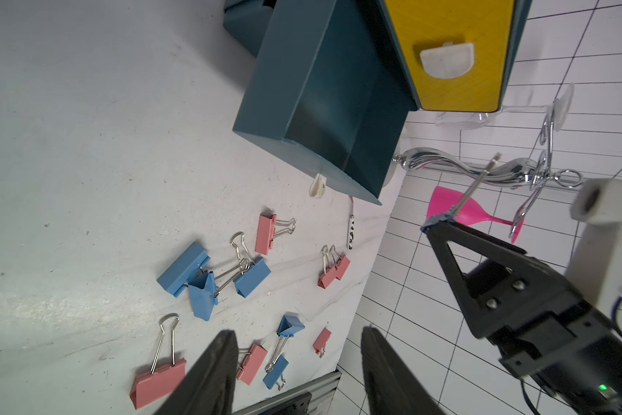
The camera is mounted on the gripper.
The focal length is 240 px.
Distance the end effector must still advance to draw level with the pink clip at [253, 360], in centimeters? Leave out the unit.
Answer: 17
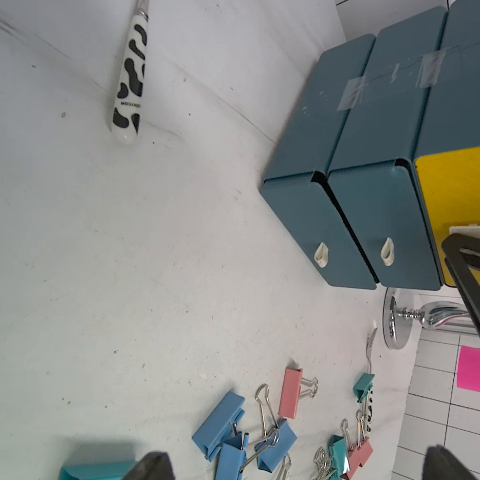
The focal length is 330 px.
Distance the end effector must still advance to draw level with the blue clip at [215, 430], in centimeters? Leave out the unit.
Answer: 13
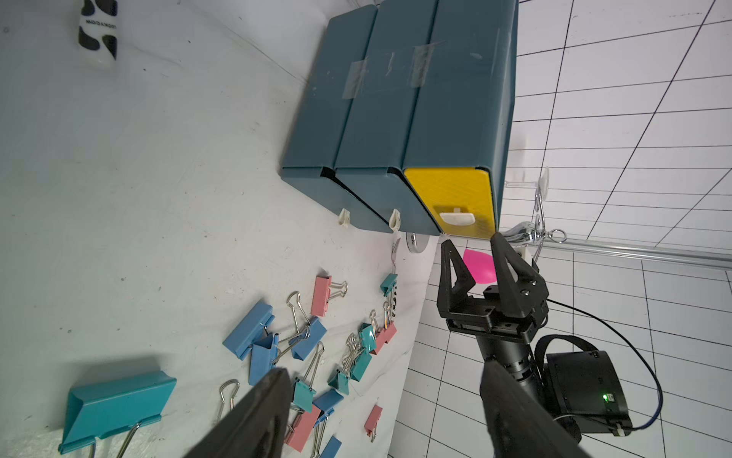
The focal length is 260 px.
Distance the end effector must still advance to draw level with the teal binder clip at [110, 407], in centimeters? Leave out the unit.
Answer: 4
